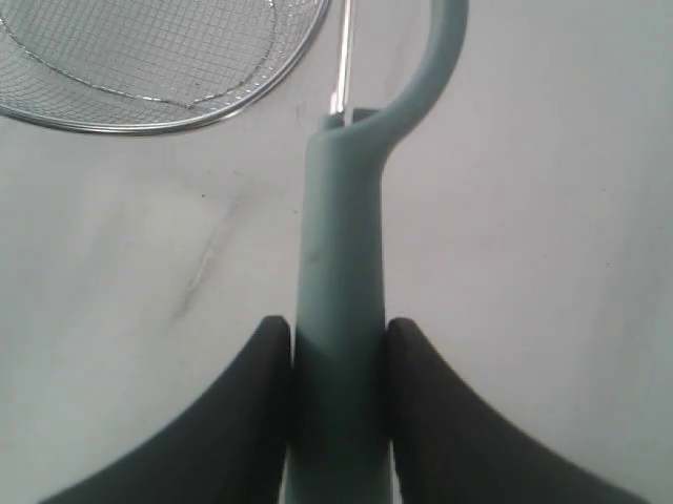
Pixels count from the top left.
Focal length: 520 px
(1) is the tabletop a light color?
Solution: Yes, light grey.
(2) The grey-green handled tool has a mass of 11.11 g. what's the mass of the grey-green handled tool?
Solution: The grey-green handled tool has a mass of 11.11 g.
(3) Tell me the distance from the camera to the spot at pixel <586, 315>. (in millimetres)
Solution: 291
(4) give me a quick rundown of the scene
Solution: A grey-green handle with a curved upper end and a thin metal rod stands out in the middle, with two dark gripper fingers on either side of its lower part. A round metal mesh strainer is partly visible at the top left. Everything is over a plain pale surface with a few small specks and a faint streak.
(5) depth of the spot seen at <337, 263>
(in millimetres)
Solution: 110
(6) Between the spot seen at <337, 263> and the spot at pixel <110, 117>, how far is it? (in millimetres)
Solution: 293
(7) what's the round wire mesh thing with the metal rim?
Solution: Looks like a strainer.
